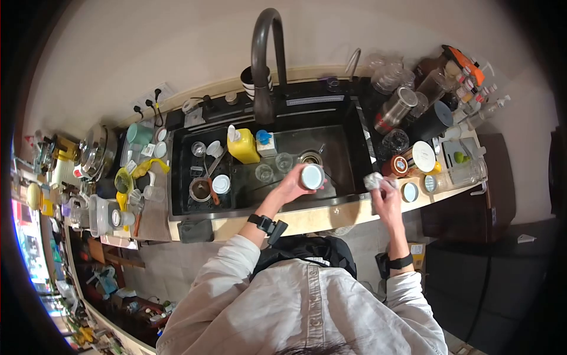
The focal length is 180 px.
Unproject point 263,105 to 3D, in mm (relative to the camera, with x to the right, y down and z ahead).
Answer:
(-46, -130, 331)

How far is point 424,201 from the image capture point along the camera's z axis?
524 millimetres

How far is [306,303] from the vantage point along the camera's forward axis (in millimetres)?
260

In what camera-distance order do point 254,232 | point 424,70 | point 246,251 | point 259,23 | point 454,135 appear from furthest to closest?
1. point 454,135
2. point 424,70
3. point 254,232
4. point 246,251
5. point 259,23

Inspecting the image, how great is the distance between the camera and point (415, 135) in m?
0.454

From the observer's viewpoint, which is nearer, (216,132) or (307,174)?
(307,174)

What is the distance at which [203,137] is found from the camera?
673mm

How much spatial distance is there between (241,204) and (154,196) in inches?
15.03

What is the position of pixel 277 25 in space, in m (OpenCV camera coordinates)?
(-0.022, -0.339, 0.317)

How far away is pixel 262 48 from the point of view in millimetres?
238

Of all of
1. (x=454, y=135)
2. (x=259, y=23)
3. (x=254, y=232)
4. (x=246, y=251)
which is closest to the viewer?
(x=259, y=23)

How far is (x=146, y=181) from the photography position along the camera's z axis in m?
0.531

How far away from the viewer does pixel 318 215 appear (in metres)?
0.538

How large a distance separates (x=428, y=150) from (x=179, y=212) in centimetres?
90.1

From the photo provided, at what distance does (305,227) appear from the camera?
52.9 cm

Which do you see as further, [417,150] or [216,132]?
[216,132]

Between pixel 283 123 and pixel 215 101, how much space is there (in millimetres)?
313

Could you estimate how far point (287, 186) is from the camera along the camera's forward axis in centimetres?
44.9

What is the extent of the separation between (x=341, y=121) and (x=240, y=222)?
54.6 centimetres

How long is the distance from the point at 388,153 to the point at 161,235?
0.846 meters

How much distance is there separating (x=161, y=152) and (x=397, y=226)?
31.25 inches

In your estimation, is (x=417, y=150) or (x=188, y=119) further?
(x=188, y=119)

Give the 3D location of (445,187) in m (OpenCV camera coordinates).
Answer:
(0.623, 0.056, 0.509)
